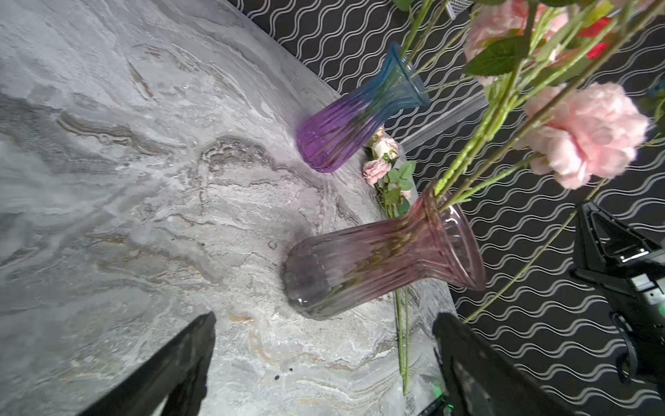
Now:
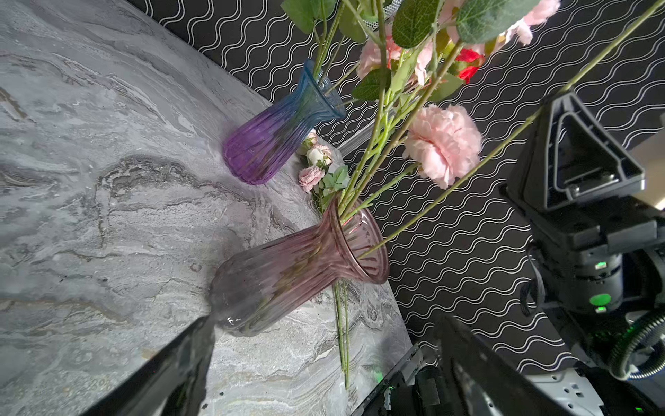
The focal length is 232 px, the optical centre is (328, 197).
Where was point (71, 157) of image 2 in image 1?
[181, 134]
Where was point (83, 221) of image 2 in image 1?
[189, 190]
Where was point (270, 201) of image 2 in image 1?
[336, 191]
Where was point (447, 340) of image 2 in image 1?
on the gripper
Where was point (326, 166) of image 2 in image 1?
[393, 160]
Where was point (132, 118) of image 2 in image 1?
[226, 101]
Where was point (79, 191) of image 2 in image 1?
[186, 164]
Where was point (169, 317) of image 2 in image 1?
[250, 287]
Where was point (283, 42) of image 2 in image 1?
[358, 30]
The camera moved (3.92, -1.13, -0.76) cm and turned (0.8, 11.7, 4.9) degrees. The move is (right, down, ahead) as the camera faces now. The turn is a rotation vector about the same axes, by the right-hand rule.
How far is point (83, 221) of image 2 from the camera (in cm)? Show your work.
Match in image 1: (189, 190)
Lens distortion: small
Corrected for the turn = (189, 190) rotated by (-0.8, -11.7, -4.9) degrees = (115, 208)
Shift in x = 115 − 83 = 32 px
Pixels from centre = 115 − 328 = -213 px
Depth = (focal length × move right − pixels from centre × move ahead) ÷ shift = (232 × 3.92 − (-213) × (-0.76)) ÷ 32 = (909.44 − 161.88) ÷ 32 = 747.56 ÷ 32 = 23.4 cm
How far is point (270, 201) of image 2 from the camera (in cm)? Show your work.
Match in image 1: (336, 191)
Lens distortion: small
Corrected for the turn = (336, 191) rotated by (-0.8, -11.7, -4.9) degrees = (288, 196)
Shift in x = 288 − 270 = 18 px
Pixels from centre = 288 − 328 = -40 px
Depth = (focal length × move right − pixels from centre × move ahead) ÷ shift = (232 × 3.92 − (-40) × (-0.76)) ÷ 18 = (909.44 − 30.4) ÷ 18 = 879.04 ÷ 18 = 48.8 cm
